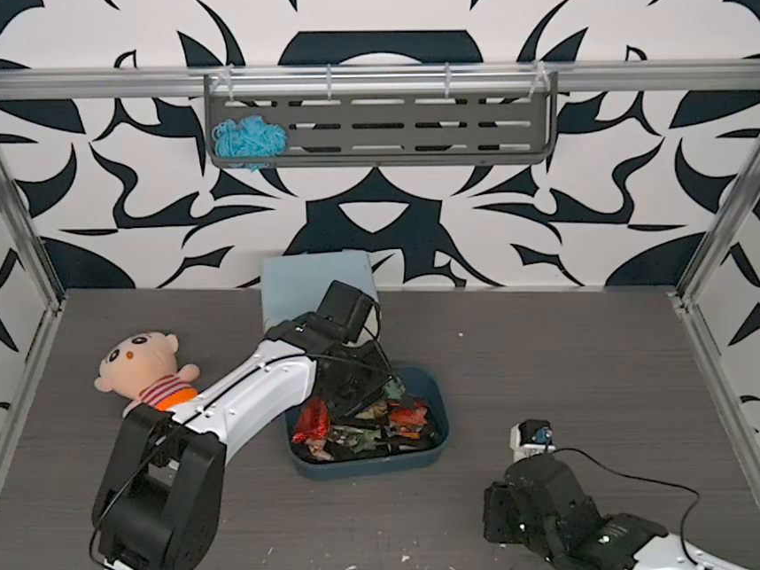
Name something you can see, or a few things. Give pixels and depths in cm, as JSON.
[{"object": "green floral tea bag", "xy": [373, 440], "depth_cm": 96.9}]
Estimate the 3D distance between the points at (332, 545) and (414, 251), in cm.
55.6
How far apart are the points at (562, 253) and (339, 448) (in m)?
0.565
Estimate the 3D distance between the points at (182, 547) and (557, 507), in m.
0.360
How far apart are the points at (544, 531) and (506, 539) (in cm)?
12.3
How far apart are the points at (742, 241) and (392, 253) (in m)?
0.585
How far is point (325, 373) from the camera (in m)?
0.728
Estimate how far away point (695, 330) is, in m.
1.231
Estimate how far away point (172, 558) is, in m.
0.548
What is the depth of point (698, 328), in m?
1.234
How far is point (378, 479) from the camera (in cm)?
98.5
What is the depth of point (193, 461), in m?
0.540
